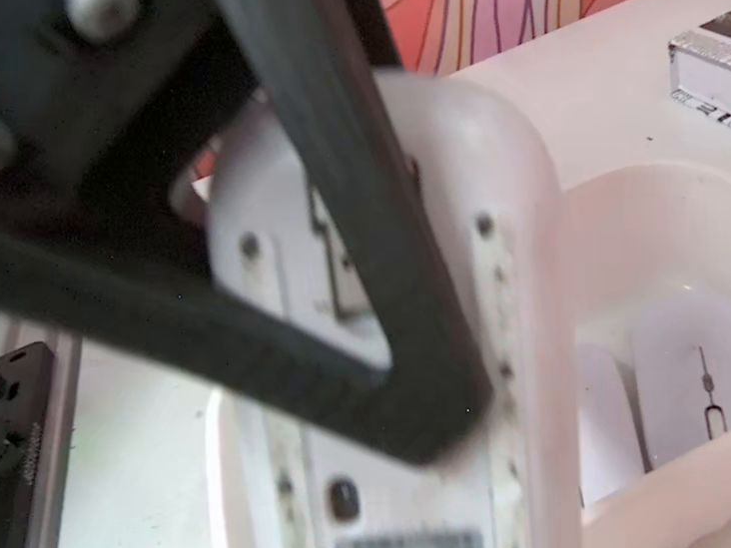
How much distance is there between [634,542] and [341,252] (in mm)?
171

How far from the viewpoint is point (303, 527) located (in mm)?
104

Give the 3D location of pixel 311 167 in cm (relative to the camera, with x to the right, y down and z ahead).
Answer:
(-0.6, -1.2, 8.7)

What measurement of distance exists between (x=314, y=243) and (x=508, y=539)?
0.049 metres

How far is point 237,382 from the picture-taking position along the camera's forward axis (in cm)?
9.7

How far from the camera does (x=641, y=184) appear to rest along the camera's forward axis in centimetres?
31.7

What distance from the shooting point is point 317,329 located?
9.8cm

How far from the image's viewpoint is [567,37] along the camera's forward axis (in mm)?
626

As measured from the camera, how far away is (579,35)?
618 mm

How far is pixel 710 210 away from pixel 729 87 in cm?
17.1

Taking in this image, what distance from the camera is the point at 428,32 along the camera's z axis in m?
0.686

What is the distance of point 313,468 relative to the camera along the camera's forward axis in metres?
0.102

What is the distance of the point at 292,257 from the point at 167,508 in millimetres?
290

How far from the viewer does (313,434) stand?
0.101 m

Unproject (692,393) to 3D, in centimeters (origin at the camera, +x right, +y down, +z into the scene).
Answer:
(13.2, 4.5, 24.8)

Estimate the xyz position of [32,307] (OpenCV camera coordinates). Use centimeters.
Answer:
(-4.1, 0.5, 10.0)
